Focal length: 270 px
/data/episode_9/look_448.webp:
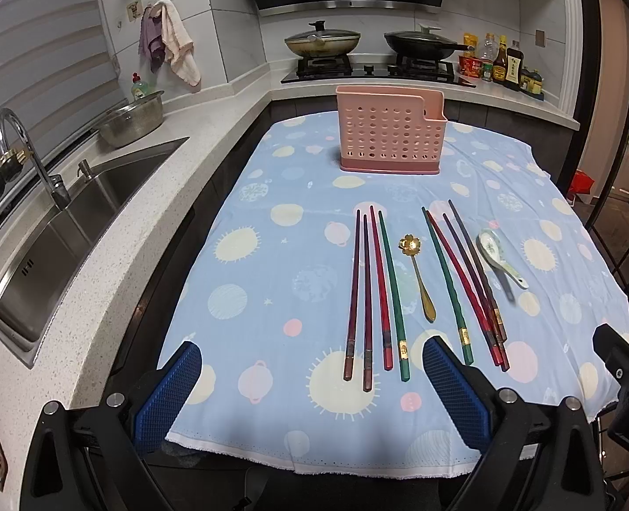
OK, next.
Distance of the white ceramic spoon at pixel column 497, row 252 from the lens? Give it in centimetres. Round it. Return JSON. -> {"value_cm": 30}
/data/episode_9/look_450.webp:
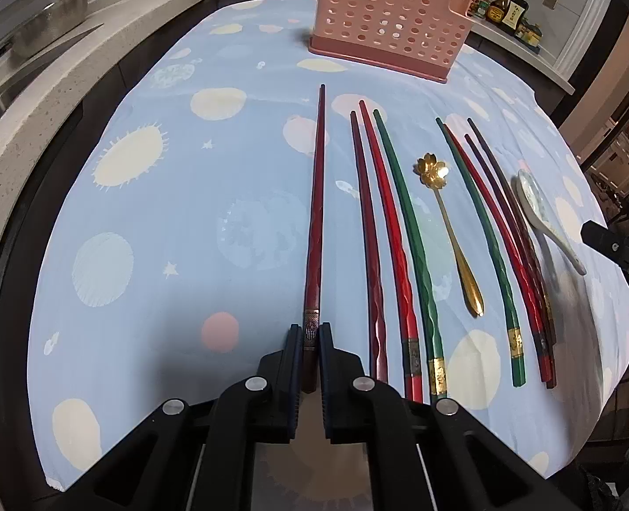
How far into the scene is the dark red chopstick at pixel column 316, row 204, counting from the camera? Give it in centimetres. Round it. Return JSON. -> {"value_cm": 16}
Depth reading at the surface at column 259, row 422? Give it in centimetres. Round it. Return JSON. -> {"value_cm": 6}
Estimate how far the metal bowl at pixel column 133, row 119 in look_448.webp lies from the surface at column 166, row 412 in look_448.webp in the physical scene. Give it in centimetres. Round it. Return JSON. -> {"value_cm": 87}
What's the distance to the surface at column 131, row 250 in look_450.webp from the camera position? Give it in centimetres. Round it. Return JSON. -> {"value_cm": 13}
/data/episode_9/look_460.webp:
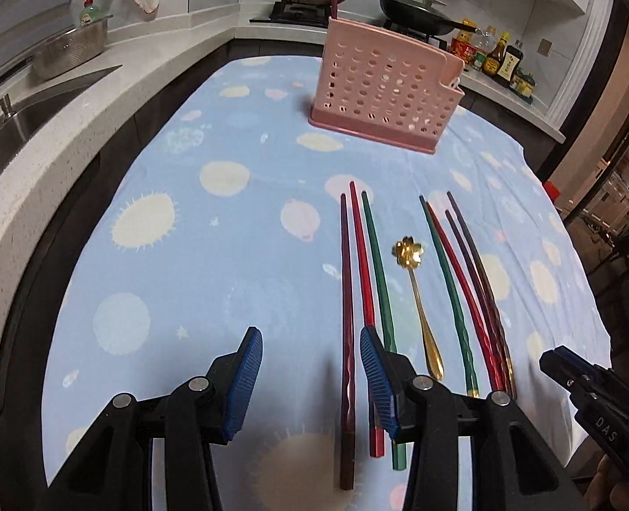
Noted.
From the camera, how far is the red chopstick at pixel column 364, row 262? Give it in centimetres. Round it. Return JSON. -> {"value_cm": 21}
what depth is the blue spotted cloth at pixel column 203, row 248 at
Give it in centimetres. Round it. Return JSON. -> {"value_cm": 19}
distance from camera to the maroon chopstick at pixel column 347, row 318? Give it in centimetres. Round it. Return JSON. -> {"value_cm": 18}
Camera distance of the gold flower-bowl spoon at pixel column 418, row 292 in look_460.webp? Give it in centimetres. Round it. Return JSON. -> {"value_cm": 21}
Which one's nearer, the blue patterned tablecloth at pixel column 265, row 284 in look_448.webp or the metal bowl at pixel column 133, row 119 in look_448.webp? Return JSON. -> {"value": "blue patterned tablecloth"}
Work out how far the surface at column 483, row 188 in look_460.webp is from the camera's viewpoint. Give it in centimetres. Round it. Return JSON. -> {"value_cm": 32}
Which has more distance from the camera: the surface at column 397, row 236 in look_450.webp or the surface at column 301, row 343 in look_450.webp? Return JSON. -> {"value": "surface at column 397, row 236 in look_450.webp"}
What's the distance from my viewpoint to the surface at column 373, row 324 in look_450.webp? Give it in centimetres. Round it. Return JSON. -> {"value_cm": 13}
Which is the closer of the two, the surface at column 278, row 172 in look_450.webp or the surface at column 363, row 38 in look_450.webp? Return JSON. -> {"value": "surface at column 278, row 172 in look_450.webp"}
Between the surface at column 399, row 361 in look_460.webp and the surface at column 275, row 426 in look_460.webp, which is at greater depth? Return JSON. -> {"value": "surface at column 275, row 426 in look_460.webp"}
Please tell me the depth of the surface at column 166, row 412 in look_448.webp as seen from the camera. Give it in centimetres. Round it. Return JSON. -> {"value_cm": 7}
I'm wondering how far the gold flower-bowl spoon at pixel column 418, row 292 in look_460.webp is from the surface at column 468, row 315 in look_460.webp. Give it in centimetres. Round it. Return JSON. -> {"value_cm": 5}
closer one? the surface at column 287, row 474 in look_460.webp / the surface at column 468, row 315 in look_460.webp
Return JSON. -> {"value": "surface at column 287, row 474 in look_460.webp"}
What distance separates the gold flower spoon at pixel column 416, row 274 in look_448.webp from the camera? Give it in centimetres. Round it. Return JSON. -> {"value_cm": 30}
